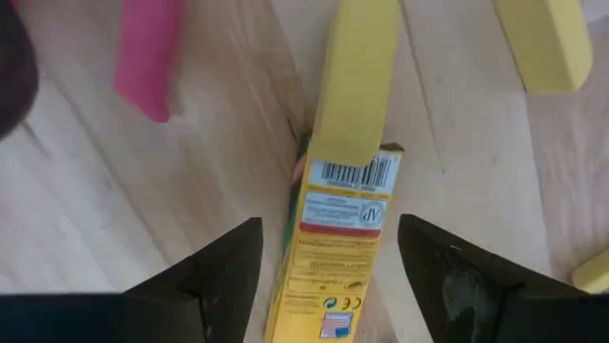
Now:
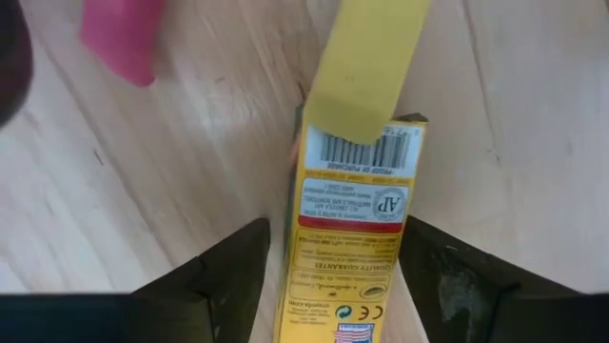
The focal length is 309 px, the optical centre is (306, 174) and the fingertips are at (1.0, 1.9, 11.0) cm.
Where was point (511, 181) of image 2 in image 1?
[452, 187]
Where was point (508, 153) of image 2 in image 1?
[450, 166]
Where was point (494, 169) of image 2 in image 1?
[440, 177]
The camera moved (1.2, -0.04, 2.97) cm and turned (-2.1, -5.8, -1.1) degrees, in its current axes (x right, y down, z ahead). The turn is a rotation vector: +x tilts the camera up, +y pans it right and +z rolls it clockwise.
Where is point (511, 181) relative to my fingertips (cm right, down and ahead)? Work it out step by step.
In image 1: (452, 187)
Lens distortion: small
With the camera's turn undone = (452, 187) rotated by (2.1, 5.8, 1.1) degrees = (492, 179)
Disparity in x = 492 − 511 = -19 px
Pixels from centre = 492 − 306 = 186 px
Depth = (focal length × move right − pixels from centre × move ahead) / disparity = (309 × 1.2 − 186 × 2.97) / (-19) = (370.8 − 552.42) / (-19) = -181.62 / (-19) = 9.6 cm
Right of the camera = (x − centre x) × depth / focal length = (511 − 306) × 9.6 / 309 = 6.4 cm
Down from the camera = (y − centre y) × depth / focal length = (181 − 174) × 9.6 / 309 = 0.2 cm
Offset = (right, down, depth) − fingertips = (6.4, 0.2, 9.6) − (1.0, 1.9, 11.0) = (5.4, -1.7, -1.4) cm
Between the fingers? no
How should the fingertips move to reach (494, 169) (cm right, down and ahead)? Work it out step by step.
In image 1: (440, 177)
Lens distortion: small
With the camera's turn undone = (440, 177) rotated by (2.1, 5.8, 1.1) degrees = (479, 169)
Disparity in x = 479 − 494 = -15 px
Pixels from centre = 479 − 306 = 173 px
Depth = (focal length × move right − pixels from centre × move ahead) / disparity = (309 × 1.2 − 173 × 2.97) / (-15) = (370.8 − 513.81) / (-15) = -143.01 / (-15) = 9.5 cm
Right of the camera = (x − centre x) × depth / focal length = (494 − 306) × 9.5 / 309 = 5.8 cm
Down from the camera = (y − centre y) × depth / focal length = (169 − 174) × 9.5 / 309 = -0.2 cm
Offset = (right, down, depth) − fingertips = (5.8, -0.2, 9.5) − (1.0, 1.9, 11.0) = (4.8, -2.1, -1.5) cm
Between the fingers? no
